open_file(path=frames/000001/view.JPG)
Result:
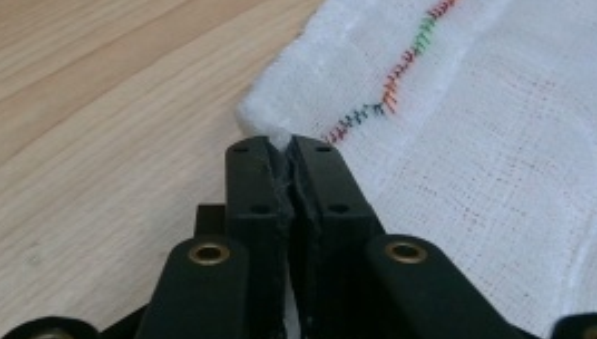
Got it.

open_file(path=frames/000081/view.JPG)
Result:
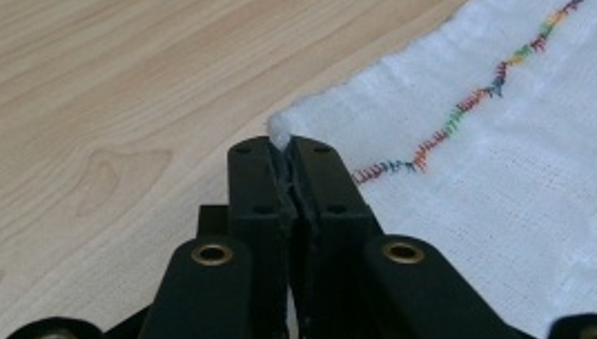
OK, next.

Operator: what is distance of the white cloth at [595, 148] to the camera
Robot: 18.2 cm
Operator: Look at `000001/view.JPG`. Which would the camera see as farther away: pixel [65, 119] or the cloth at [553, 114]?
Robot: the cloth at [553, 114]
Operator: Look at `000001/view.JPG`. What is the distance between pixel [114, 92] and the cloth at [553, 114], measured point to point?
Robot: 11.8 cm
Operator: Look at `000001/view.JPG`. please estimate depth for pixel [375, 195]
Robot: 10.5 cm
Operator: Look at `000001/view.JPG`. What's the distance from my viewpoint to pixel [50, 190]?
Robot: 10.5 cm
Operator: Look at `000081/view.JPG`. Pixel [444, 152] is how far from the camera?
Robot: 17.5 cm
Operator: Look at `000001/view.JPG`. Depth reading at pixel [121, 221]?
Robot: 10.5 cm
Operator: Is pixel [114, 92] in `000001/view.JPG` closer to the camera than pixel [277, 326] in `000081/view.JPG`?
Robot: no
